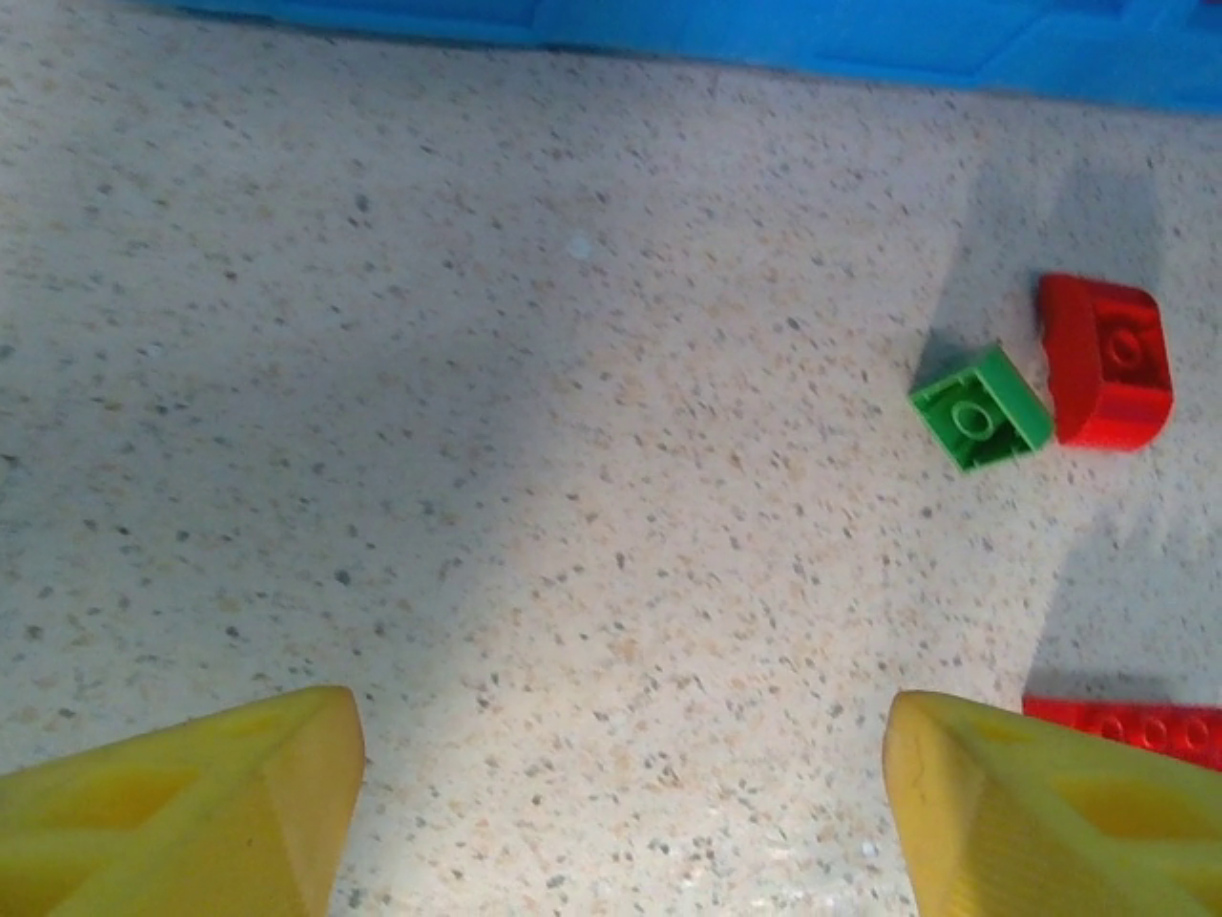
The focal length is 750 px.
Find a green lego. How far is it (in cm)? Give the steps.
Location: (982, 411)
Edge pixels: (942, 444), (1027, 384)
Apparent size = √((1027 - 942)² + (444 - 384)²) = 104 px
Actual size ≈ 3.2 cm
Distance from the camera = focal length · actual size / apparent size = 750 · 3.2 / 104 = 23.1 cm
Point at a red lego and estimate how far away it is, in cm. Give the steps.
Location: (1110, 367)
Edge pixels: (1095, 282), (1119, 450)
Apparent size = √((1119 - 1095)² + (450 - 282)²) = 170 px
Actual size ≈ 5.8 cm
Distance from the camera = focal length · actual size / apparent size = 750 · 5.8 / 170 = 25.6 cm
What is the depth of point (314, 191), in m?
0.208
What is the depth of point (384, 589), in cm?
18.9
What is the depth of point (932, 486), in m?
0.241
